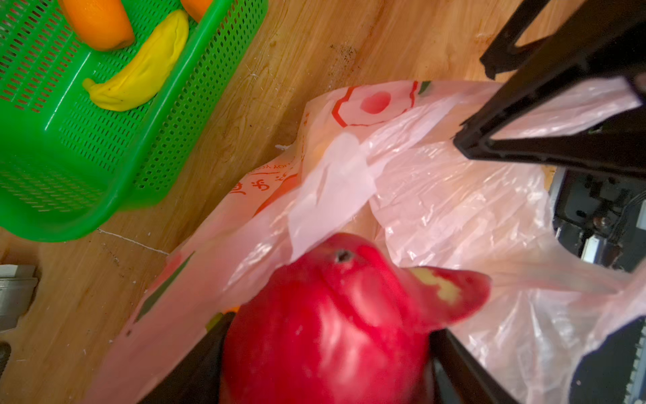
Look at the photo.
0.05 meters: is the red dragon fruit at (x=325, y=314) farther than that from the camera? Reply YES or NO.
YES
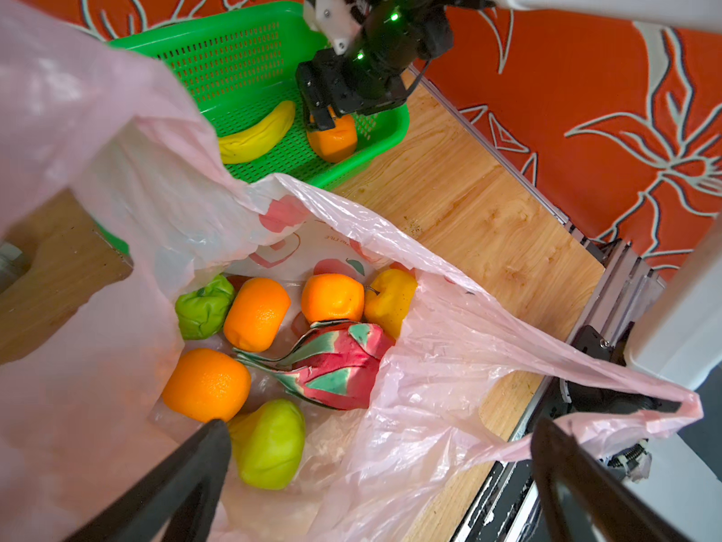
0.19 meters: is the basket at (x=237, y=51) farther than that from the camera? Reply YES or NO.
YES
